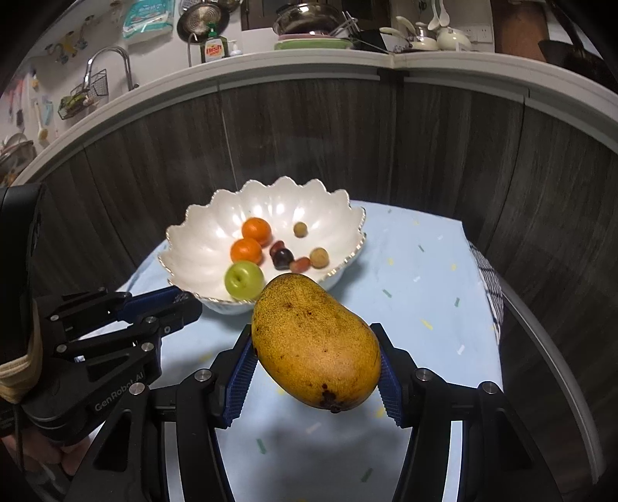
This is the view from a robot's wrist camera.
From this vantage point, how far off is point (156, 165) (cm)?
45 centimeters

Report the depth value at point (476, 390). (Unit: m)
0.06 meters

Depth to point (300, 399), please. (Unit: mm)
86 millimeters

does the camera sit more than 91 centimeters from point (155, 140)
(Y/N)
N

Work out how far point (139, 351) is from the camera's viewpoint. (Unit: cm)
9 centimeters

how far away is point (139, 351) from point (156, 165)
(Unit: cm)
55 centimeters

